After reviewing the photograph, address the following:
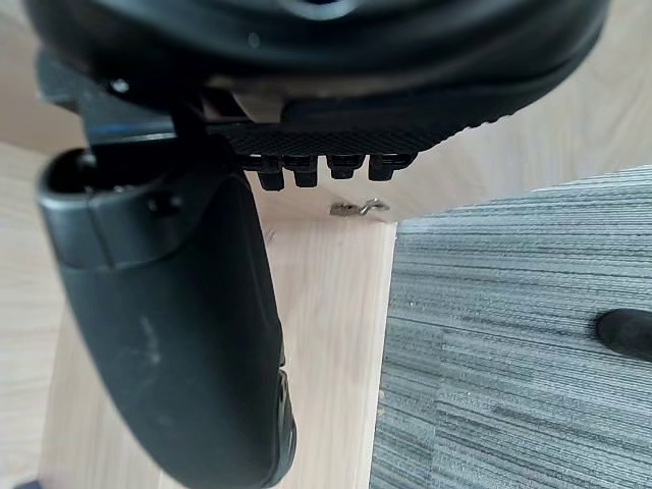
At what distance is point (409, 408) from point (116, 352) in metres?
0.64

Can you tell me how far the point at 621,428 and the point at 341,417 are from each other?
0.44m

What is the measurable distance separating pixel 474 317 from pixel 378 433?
303mm

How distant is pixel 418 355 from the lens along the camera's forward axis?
596 millimetres

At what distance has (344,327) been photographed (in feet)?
2.04

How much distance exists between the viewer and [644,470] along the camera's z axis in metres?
0.40

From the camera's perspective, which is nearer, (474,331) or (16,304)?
(16,304)

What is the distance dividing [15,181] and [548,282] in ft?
2.65

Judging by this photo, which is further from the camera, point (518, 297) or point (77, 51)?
point (518, 297)

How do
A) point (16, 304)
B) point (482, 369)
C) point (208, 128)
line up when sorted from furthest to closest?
1. point (482, 369)
2. point (16, 304)
3. point (208, 128)

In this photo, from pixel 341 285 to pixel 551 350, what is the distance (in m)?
0.37

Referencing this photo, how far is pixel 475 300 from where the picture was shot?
0.56m

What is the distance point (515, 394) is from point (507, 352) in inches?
2.60

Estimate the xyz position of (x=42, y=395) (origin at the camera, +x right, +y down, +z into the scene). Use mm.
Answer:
(-424, 217, 435)

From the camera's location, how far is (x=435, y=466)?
549 millimetres

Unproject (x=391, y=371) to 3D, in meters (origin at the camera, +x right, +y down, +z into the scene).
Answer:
(0.121, 0.251, 0.618)

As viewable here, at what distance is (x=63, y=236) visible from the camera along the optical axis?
0.04 meters

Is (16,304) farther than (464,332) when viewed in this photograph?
No

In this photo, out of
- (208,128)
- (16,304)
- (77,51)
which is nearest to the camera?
(77,51)

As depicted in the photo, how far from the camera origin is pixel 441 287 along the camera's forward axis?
0.59 m

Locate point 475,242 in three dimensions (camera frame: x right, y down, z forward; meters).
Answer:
(0.270, -0.008, 0.574)

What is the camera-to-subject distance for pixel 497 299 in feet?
1.77

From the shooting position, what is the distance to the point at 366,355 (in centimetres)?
59.5
